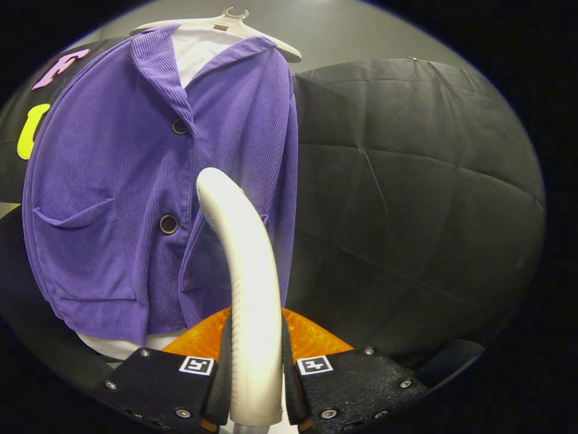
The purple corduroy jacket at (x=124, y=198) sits 0.153 meters from the camera.
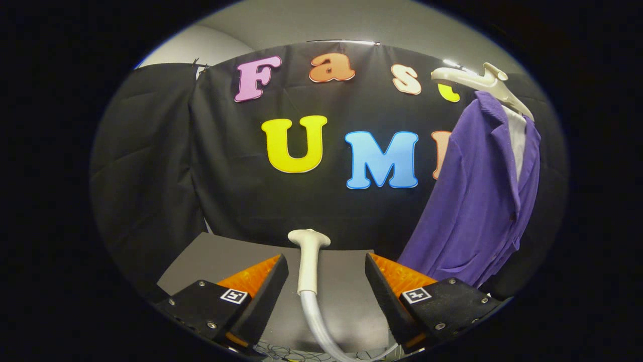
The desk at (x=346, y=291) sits 0.255 meters from the camera.
